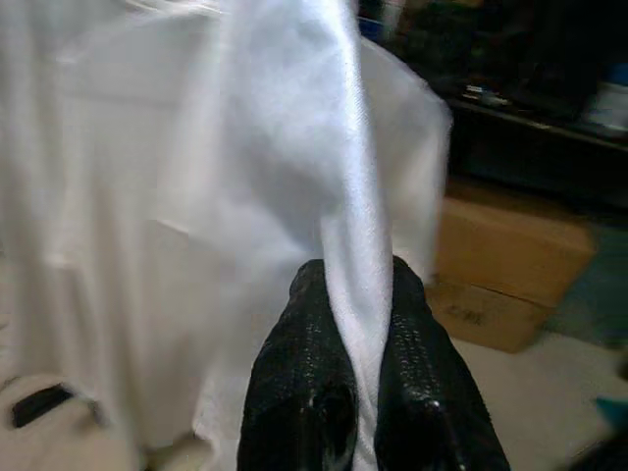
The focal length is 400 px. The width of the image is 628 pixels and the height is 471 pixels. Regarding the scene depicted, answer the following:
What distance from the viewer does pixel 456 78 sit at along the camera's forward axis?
2.853 feet

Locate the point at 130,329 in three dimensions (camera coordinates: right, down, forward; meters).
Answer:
(-0.224, 0.122, 0.477)

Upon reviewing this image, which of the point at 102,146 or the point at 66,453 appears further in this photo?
the point at 66,453

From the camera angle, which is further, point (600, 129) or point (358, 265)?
point (600, 129)

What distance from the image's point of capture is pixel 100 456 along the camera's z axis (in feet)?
2.605

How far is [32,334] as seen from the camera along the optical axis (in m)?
0.520

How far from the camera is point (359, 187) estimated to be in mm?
70

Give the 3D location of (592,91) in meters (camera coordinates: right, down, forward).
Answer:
(0.590, -0.291, 0.829)

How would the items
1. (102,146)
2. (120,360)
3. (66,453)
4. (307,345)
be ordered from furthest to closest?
1. (66,453)
2. (120,360)
3. (102,146)
4. (307,345)

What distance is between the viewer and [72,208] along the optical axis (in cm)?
38.5

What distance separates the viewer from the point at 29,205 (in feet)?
1.418

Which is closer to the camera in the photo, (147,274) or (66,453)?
(147,274)

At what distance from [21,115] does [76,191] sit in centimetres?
10.2

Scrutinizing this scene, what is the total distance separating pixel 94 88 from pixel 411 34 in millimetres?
896

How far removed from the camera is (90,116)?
1.128 ft

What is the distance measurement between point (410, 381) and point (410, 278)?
0.064ft

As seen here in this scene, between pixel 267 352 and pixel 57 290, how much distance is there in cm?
52.2

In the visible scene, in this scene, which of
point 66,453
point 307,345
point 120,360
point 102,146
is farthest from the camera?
point 66,453

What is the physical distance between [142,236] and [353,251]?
0.385m

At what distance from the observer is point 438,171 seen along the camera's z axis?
369mm

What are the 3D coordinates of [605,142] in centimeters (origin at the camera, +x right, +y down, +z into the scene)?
(61.8, -18.3, 82.8)

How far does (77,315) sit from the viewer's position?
1.636 ft

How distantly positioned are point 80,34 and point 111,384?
0.415 metres
